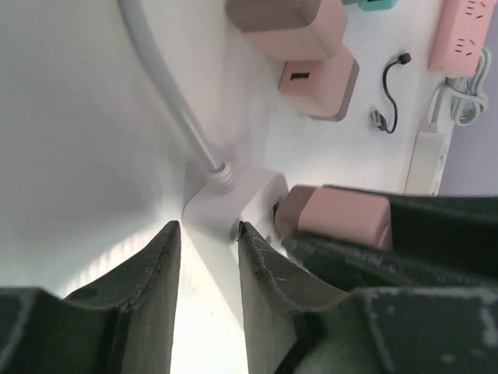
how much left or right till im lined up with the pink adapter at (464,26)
Best guess: 29.1 centimeters right.
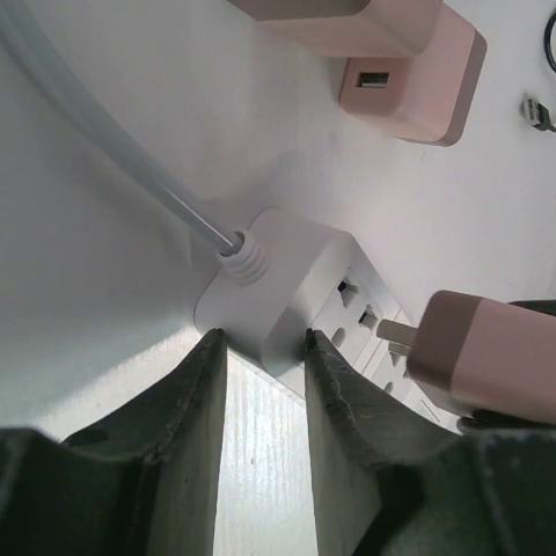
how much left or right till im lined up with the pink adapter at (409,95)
Best guess: 4.6 centimeters right.
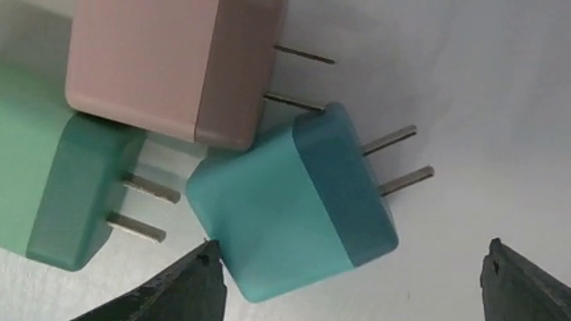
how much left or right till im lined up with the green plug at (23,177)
Best guess: 8.0 centimeters left.
